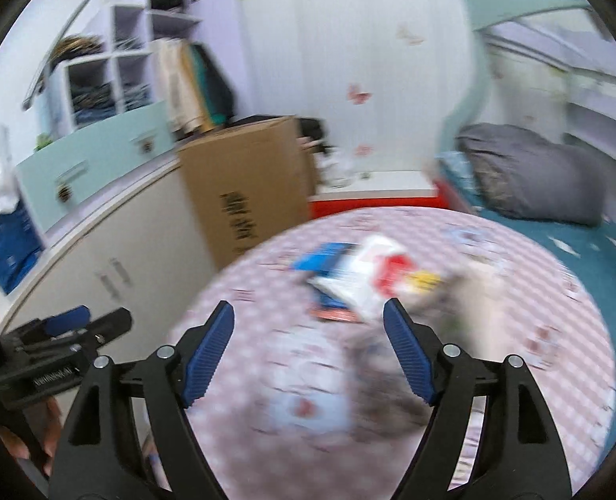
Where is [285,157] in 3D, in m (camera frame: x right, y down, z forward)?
(-0.081, -0.329, 0.831)

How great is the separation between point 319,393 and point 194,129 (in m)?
1.158

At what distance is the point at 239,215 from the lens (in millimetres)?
946

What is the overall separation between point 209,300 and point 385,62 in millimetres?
1420

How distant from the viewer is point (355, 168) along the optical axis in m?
1.392

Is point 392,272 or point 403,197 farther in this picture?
point 403,197

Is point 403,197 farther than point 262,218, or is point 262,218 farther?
point 403,197

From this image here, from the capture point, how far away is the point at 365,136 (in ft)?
4.276

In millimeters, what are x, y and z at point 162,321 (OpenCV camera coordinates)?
(-561, 284, 799)

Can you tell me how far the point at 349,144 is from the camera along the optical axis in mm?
1357

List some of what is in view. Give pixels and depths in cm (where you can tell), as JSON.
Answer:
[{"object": "grey pillow", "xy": [536, 177]}, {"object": "pink checked cloth", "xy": [321, 466]}, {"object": "yellow scrap", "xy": [424, 280], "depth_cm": 21.1}, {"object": "blue packet", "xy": [327, 255], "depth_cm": 27.9}]

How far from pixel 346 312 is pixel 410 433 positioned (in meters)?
0.137

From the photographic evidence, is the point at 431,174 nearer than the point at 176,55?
No

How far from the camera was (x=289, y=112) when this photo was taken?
1287 millimetres

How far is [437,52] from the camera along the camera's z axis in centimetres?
88.4

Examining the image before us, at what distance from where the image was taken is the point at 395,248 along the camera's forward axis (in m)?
0.279

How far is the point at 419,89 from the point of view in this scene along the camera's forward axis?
1.056 meters

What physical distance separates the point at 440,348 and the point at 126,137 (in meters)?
1.037
